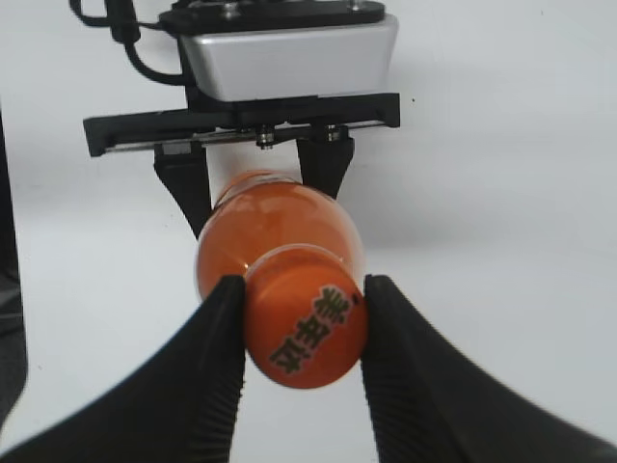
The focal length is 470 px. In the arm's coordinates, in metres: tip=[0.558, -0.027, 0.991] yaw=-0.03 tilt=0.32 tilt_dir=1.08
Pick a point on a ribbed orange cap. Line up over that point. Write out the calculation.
Ribbed orange cap: pixel (305, 311)
Where the gripper would land: (305, 314)
Gap right in the image ≈ -0.003 m
Gap up in the image ≈ 0.008 m
Image right, in the arm's axes = (cos(yaw), sin(yaw)) = (cos(-0.03), sin(-0.03)) = (1.000, -0.030)
Image up, in the arm's axes = (-sin(yaw), cos(yaw)) = (0.030, 1.000)
Move = gap right * image right + gap up * image up = -0.003 * (1.000, -0.030) + 0.008 * (0.030, 1.000) = (-0.003, 0.008) m
New position = tip + move = (0.558, -0.027) + (-0.003, 0.008) = (0.555, -0.019) m
Length of the move = sqrt((-0.003)^2 + 0.008^2) = 0.009 m
Lined up before the move (within 0.02 m)? 0.009 < 0.02, so yes
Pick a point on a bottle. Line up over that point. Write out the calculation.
Bottle: pixel (275, 231)
Where the gripper would land: (305, 314)
Gap right in the image ≈ -0.006 m
Gap up in the image ≈ 0.018 m
Image right, in the arm's axes = (cos(yaw), sin(yaw)) = (cos(-0.03), sin(-0.03)) = (1.000, -0.030)
Image up, in the arm's axes = (-sin(yaw), cos(yaw)) = (0.030, 1.000)
Move = gap right * image right + gap up * image up = -0.006 * (1.000, -0.030) + 0.018 * (0.030, 1.000) = (-0.005, 0.018) m
New position = tip + move = (0.558, -0.027) + (-0.005, 0.018) = (0.553, -0.009) m
Length of the move = sqrt((-0.005)^2 + 0.018^2) = 0.019 m
Lined up before the move (within 0.02 m)? 0.019 < 0.02, so yes
